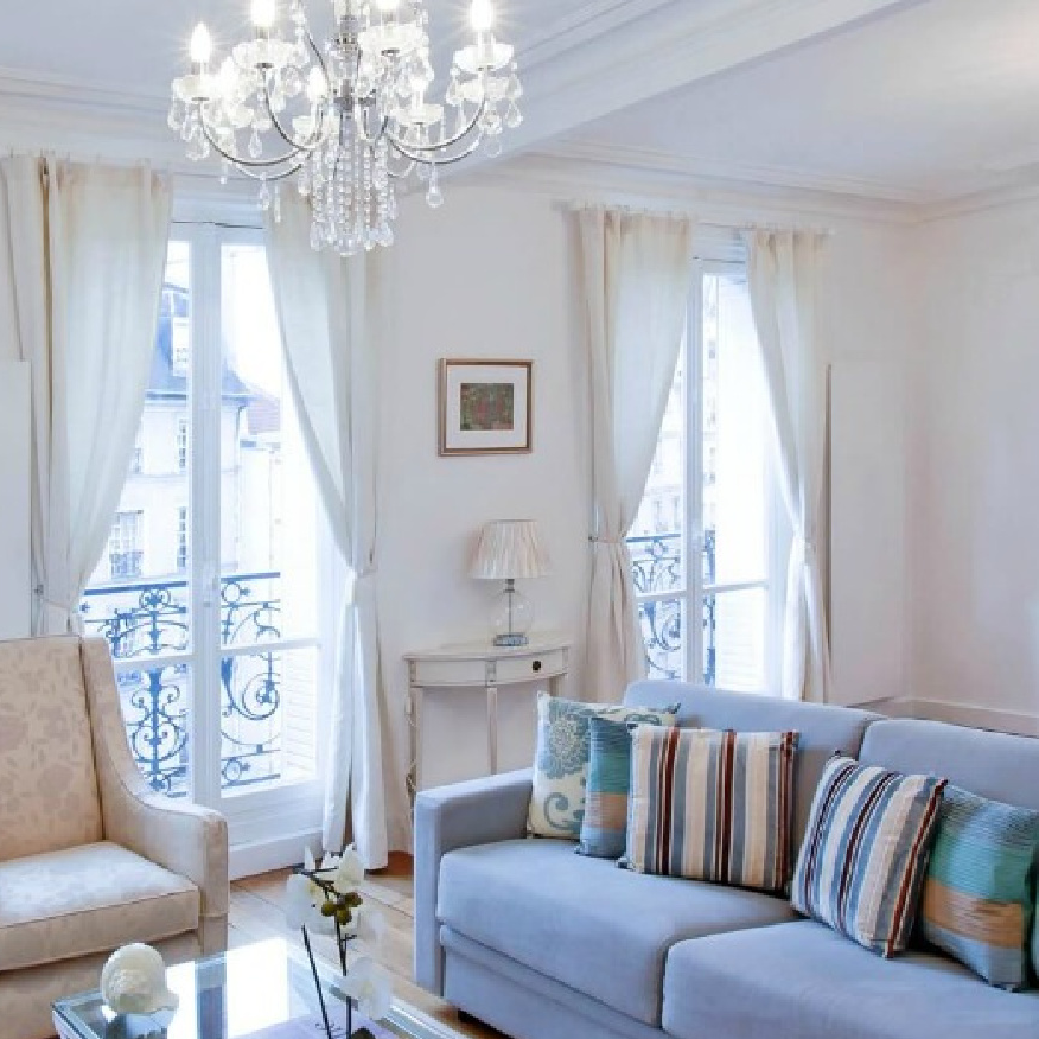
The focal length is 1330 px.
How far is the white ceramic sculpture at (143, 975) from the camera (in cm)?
246.7
